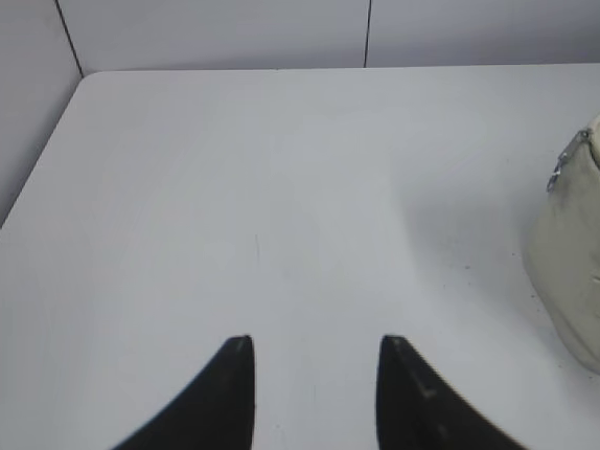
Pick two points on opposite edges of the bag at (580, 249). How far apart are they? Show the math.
True size ≈ 17.6 cm
Edge pixels: (580, 130), (580, 362)
Apparent size = 362 − 130 = 232 px
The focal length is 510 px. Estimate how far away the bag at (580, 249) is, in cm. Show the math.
Distance from the camera = focal length × true size ÷ apparent size = 510 × 17.6 ÷ 232 = 38.7 cm
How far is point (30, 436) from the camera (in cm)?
36.9
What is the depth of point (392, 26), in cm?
67.6
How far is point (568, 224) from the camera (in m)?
0.367
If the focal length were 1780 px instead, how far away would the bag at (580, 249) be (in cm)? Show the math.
Distance from the camera = focal length × true size ÷ apparent size = 1780 × 17.6 ÷ 232 = 135.0 cm
